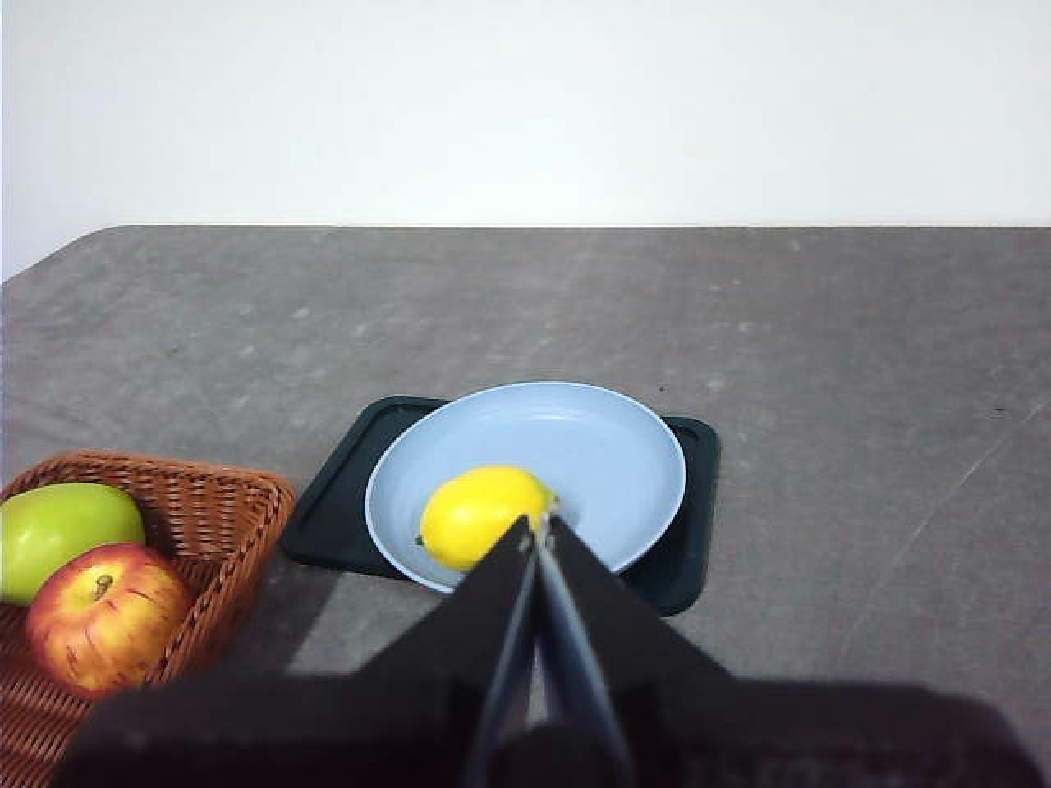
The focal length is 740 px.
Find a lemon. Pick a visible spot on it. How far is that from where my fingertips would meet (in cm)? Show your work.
Where the fingertips would meet: pixel (544, 569), depth ≈ 12.3 cm
Lemon: pixel (472, 509), depth ≈ 40.3 cm
Forward = object depth − fingertip depth = 40.3 − 12.3 = 28.0 cm
Right of the fingertips ≈ -3.7 cm
Down from the fingertips ≈ 3.5 cm
Total distance = √(forward² + right² + down²) = √(28.0² + (-3.7)² + 3.5²) = 28.5 cm
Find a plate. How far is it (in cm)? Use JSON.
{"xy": [611, 460], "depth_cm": 49.1}
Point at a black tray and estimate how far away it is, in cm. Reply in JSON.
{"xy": [325, 534], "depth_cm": 47.4}
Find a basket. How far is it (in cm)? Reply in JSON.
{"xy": [214, 517], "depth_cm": 45.4}
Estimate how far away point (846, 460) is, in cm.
48.7
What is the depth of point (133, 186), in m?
0.928
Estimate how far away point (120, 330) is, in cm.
73.5
